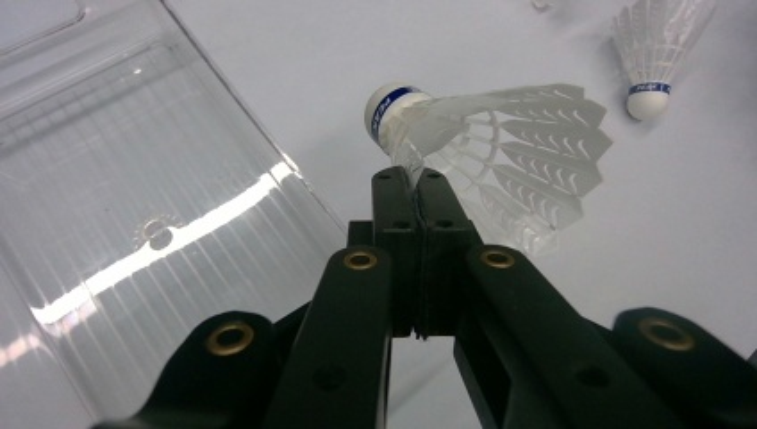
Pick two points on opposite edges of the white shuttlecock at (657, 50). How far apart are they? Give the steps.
Real size ≈ 5.1 cm
Edges: (615, 30), (681, 62)
Apparent size = √((681 - 615)² + (62 - 30)²) = 73 px
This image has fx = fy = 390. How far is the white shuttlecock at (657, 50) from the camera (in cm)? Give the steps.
Distance = focal length × real size / apparent size = 390 × 5.1 / 73 = 27.2 cm
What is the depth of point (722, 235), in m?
0.280
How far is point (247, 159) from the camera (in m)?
0.255
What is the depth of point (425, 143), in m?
0.136
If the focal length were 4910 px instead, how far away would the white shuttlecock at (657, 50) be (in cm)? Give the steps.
Distance = focal length × real size / apparent size = 4910 × 5.1 / 73 = 343.0 cm
